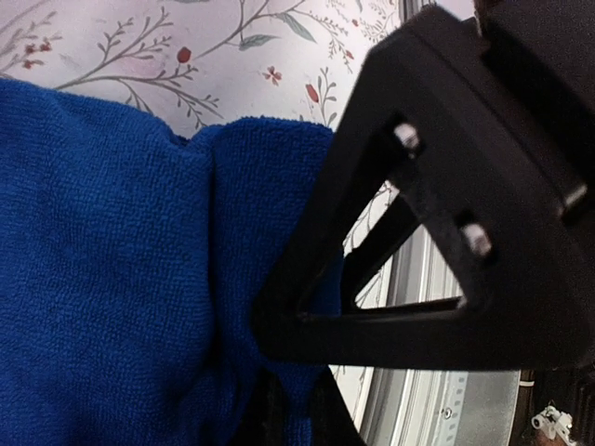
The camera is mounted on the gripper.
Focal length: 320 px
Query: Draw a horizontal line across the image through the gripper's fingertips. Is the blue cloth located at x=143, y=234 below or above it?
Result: Above.
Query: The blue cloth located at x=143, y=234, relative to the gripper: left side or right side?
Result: Left.
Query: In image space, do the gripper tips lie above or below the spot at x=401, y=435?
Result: Above.
